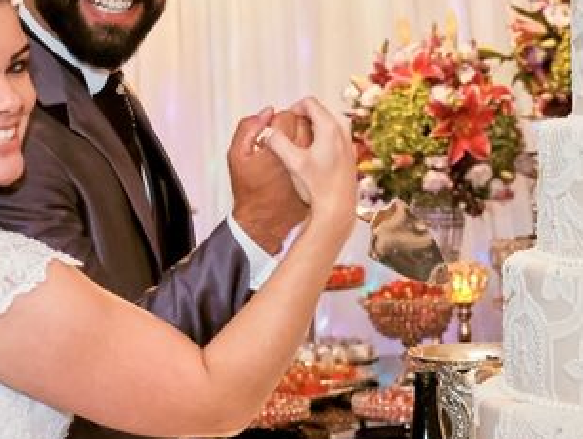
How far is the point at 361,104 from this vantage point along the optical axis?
4.65 metres

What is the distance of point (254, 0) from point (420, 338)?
7.24 ft

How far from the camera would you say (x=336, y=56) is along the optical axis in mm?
6384

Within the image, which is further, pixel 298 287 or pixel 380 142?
pixel 380 142

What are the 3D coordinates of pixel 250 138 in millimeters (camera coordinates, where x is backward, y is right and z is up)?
(-2391, -56, 111)

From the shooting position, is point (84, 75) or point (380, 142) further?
point (380, 142)

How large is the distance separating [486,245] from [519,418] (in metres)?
4.09

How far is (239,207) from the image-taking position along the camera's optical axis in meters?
2.48

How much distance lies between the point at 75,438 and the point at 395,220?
781mm

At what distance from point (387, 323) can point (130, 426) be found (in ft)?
7.57

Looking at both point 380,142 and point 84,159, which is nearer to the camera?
point 84,159

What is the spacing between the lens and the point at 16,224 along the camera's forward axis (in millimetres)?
2665

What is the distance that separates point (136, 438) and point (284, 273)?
68cm

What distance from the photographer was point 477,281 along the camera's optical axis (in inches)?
174

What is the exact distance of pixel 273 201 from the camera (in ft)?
8.11

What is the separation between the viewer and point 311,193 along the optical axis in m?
2.29

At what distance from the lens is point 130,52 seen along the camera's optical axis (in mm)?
3071

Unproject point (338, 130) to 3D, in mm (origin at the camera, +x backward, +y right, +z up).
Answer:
(-2315, 62, 118)

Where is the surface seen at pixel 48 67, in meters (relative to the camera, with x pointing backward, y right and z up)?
(-2.92, -0.41, 0.25)

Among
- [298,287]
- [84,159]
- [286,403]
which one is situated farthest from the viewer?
[286,403]

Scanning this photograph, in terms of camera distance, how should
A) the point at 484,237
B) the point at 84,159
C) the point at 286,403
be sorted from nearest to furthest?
the point at 84,159
the point at 286,403
the point at 484,237

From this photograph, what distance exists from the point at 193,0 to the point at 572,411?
429 cm

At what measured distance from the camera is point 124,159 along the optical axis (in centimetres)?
289
